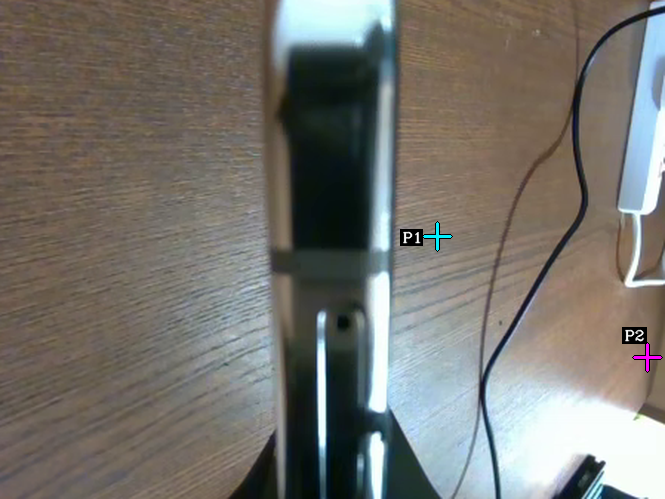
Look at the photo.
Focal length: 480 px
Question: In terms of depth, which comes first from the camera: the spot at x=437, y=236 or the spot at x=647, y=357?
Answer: spot at x=437, y=236

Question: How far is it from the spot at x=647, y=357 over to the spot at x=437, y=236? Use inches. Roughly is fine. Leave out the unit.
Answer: 27

